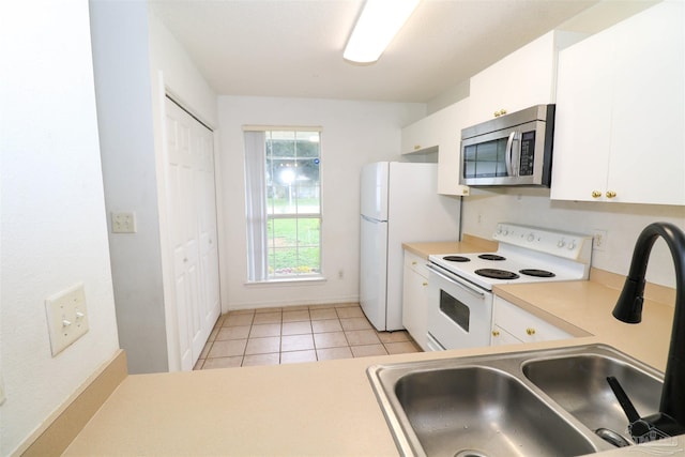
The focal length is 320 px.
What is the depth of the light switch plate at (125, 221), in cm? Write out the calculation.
Edge pixels: (111, 223), (135, 223)
Physical span: about 13.4 cm
Span in the image = 135 - 111 = 24 px
Depth = focal length * physical span / span in the image = 320 * 13.4 / 24 = 178.7 cm
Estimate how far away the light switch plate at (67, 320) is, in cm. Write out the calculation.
Edge pixels: (81, 284), (52, 356)
Physical span: about 15.6 cm
Span in the image = sqrt((81 - 52)^2 + (356 - 284)^2) = 78 px
Depth = focal length * physical span / span in the image = 320 * 15.6 / 78 = 64.0 cm
